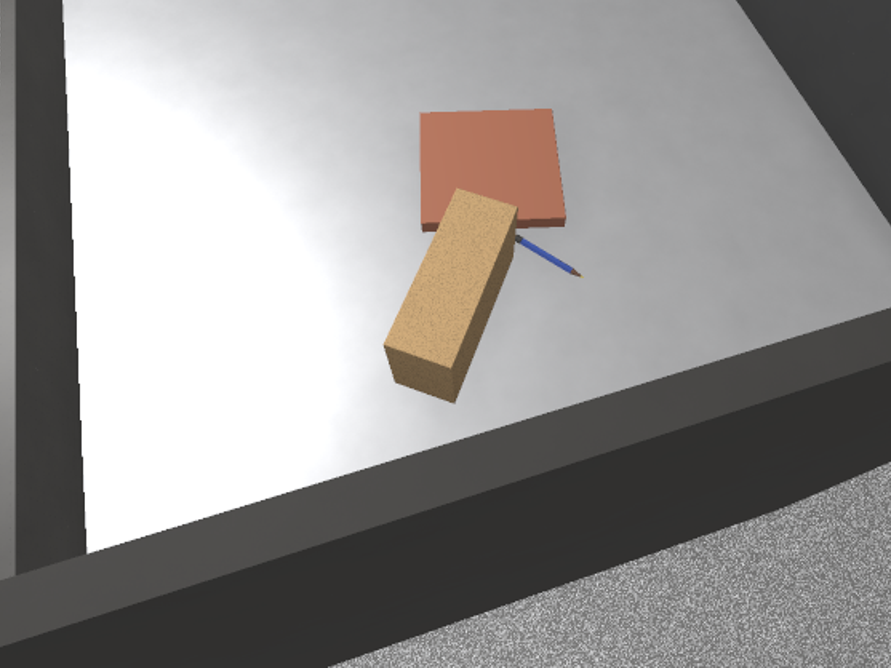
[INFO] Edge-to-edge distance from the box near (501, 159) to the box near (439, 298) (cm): 1.5
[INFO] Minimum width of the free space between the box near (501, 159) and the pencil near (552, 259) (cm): 1.3
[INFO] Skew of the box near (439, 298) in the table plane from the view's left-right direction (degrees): 69
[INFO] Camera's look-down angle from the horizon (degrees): 67
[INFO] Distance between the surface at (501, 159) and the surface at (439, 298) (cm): 30.0
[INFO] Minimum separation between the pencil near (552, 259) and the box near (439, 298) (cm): 2.1
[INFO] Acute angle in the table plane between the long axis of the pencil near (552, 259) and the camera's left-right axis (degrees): 36
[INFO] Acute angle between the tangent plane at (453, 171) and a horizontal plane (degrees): 0
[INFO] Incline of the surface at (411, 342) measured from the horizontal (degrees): 1
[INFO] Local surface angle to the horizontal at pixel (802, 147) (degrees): 0
